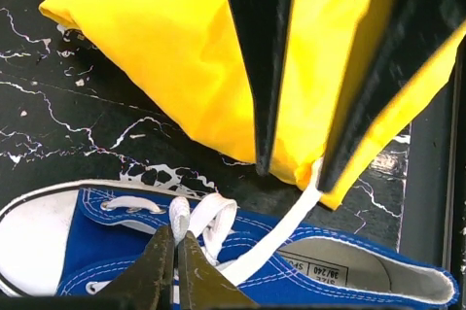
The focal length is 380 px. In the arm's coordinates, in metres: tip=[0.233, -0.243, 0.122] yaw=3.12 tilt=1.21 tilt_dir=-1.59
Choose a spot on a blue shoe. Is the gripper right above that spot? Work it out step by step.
Blue shoe: pixel (67, 237)
Going straight down, the gripper lands at: (179, 239)
Offset right in the picture ~ -0.064 m
Offset up in the picture ~ 0.014 m
Picture right, in the arm's axes = (cos(yaw), sin(yaw)) = (cos(3.12), sin(3.12)) = (-1.000, 0.022)
Picture up, in the arm's axes = (-sin(yaw), cos(yaw)) = (-0.022, -1.000)
Move = offset right * picture right + offset up * picture up = -0.064 * (-1.000, 0.022) + 0.014 * (-0.022, -1.000) = (0.064, -0.015) m
Goal = tip + move = (0.233, -0.243) + (0.064, -0.015) = (0.297, -0.258) m
Length of the move = sqrt(0.064**2 + (-0.015)**2) = 0.066 m
Lined up (within 0.02 m)? 0.066 >= 0.02, so no
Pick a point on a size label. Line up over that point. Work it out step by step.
Size label: pixel (329, 273)
Going straight down, the gripper lands at: (179, 239)
Offset right in the picture ~ 0.093 m
Offset up in the picture ~ -0.001 m
Picture right, in the arm's axes = (cos(yaw), sin(yaw)) = (cos(3.12), sin(3.12)) = (-1.000, 0.022)
Picture up, in the arm's axes = (-sin(yaw), cos(yaw)) = (-0.022, -1.000)
Move = offset right * picture right + offset up * picture up = 0.093 * (-1.000, 0.022) + (-0.001) * (-0.022, -1.000) = (-0.093, 0.003) m
Goal = tip + move = (0.233, -0.243) + (-0.093, 0.003) = (0.140, -0.240) m
Length of the move = sqrt((-0.093)**2 + 0.003**2) = 0.093 m
Lined up before the move (within 0.02 m)? 0.093 >= 0.02, so no
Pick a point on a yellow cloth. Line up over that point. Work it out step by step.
Yellow cloth: pixel (154, 11)
Going straight down, the gripper lands at: (179, 239)
Offset right in the picture ~ -0.022 m
Offset up in the picture ~ 0.182 m
Picture right, in the arm's axes = (cos(yaw), sin(yaw)) = (cos(3.12), sin(3.12)) = (-1.000, 0.022)
Picture up, in the arm's axes = (-sin(yaw), cos(yaw)) = (-0.022, -1.000)
Move = offset right * picture right + offset up * picture up = -0.022 * (-1.000, 0.022) + 0.182 * (-0.022, -1.000) = (0.018, -0.182) m
Goal = tip + move = (0.233, -0.243) + (0.018, -0.182) = (0.251, -0.425) m
Length of the move = sqrt(0.018**2 + (-0.182)**2) = 0.183 m
Lined up before the move (within 0.02 m)? 0.183 >= 0.02, so no
